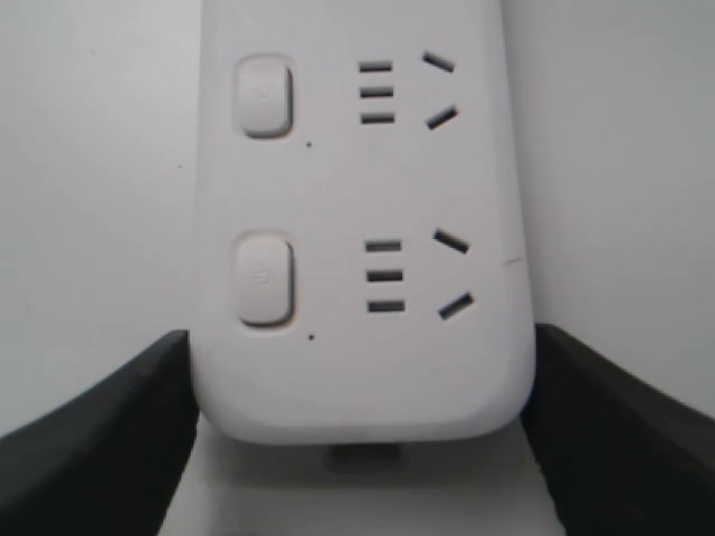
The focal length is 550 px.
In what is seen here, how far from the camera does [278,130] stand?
120mm

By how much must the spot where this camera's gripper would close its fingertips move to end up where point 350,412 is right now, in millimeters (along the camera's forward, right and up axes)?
(-13, -3, -1)

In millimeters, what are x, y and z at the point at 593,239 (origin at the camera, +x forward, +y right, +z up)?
(144, 62, 1)

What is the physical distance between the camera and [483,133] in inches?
4.77

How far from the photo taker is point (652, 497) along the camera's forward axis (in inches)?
2.20

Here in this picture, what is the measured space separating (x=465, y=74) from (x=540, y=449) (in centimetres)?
8.1

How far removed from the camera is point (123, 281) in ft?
0.473

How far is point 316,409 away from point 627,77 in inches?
4.86

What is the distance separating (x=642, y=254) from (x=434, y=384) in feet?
0.238

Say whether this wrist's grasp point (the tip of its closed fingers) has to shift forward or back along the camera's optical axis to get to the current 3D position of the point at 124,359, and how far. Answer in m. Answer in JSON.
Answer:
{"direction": "forward", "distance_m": 0.020}

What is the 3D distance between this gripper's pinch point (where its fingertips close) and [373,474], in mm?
26

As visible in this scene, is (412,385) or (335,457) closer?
(412,385)

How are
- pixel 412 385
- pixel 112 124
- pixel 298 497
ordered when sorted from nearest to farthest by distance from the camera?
pixel 412 385 → pixel 298 497 → pixel 112 124

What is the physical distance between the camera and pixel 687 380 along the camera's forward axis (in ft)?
0.443

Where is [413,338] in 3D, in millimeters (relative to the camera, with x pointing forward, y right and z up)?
(110, 12, -19)

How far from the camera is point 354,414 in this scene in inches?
4.19

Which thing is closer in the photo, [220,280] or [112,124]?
[220,280]

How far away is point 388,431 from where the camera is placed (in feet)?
0.349

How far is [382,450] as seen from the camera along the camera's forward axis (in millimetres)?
133

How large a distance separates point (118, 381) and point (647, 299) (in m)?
0.123

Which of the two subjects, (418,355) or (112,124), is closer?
(418,355)

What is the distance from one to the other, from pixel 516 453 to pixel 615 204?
83mm

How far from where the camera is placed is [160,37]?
16.0 centimetres

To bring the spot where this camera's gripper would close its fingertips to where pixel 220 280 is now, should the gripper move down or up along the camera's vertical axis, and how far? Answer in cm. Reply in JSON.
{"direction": "up", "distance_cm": 2.4}

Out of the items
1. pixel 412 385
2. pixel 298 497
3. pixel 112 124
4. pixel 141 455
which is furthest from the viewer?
pixel 112 124

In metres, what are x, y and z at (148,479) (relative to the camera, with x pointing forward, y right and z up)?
(0.069, -0.026, -0.030)

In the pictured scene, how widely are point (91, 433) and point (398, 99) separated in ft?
0.287
